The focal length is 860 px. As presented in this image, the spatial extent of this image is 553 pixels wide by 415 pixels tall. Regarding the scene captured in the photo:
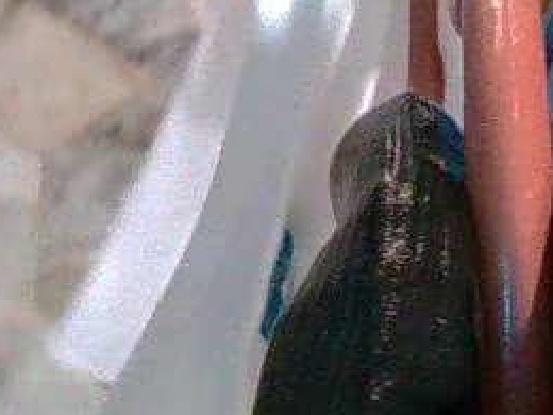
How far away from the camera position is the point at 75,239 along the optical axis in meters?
1.00

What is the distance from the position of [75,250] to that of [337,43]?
2.853ft

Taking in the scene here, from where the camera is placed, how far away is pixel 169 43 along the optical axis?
1206 mm

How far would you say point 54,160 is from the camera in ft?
3.50

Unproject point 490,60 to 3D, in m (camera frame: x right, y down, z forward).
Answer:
(0.018, -0.012, 0.070)

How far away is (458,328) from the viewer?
0.198 feet

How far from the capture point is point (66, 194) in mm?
1037

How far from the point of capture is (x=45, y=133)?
43.05 inches

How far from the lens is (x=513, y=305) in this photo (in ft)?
0.22

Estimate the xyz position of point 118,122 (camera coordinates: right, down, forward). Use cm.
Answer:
(-19.1, -10.6, 111.0)

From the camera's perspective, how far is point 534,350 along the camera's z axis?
66 millimetres

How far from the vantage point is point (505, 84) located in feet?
0.23

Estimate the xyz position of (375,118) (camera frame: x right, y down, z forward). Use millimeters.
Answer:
(10, -9, 87)
